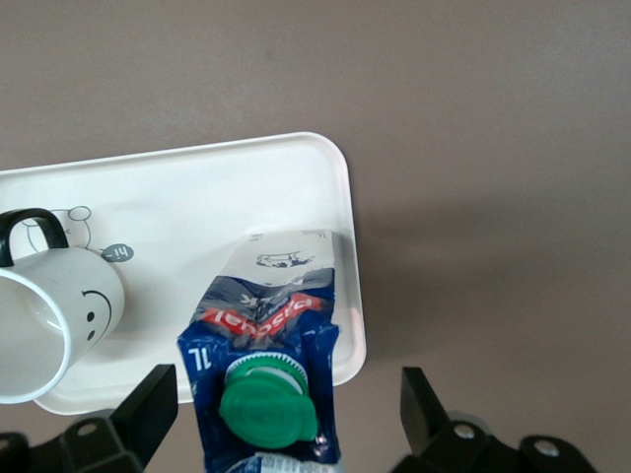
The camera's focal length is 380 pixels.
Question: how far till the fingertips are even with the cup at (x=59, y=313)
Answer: Roughly 7.8 cm

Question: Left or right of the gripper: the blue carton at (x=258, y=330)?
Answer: Left

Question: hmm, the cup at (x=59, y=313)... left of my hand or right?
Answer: Left

